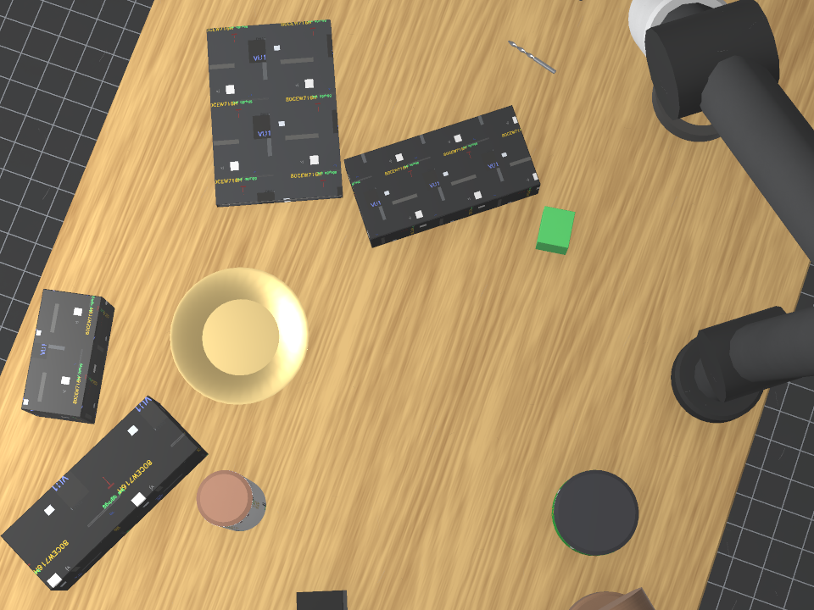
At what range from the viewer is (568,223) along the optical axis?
1.600 metres

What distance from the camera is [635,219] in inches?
64.42

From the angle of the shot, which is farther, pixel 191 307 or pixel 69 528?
pixel 191 307

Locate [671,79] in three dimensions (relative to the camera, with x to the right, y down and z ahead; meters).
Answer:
(0.188, -0.160, 1.100)

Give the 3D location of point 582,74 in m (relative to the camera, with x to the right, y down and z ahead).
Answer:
(0.189, -0.247, 1.665)

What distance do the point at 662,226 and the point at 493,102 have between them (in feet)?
0.733

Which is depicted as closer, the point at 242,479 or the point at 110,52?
the point at 242,479

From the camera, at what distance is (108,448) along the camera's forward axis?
1.527 m

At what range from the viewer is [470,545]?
5.177ft

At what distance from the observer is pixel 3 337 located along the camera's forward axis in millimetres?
2286

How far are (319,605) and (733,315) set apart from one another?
20.55 inches

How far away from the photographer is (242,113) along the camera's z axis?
64.95 inches

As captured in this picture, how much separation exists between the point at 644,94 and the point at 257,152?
16.46 inches

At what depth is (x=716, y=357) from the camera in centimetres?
139.7

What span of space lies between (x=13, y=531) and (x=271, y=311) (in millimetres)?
340

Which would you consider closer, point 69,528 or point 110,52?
point 69,528

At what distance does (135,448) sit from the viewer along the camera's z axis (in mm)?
1527
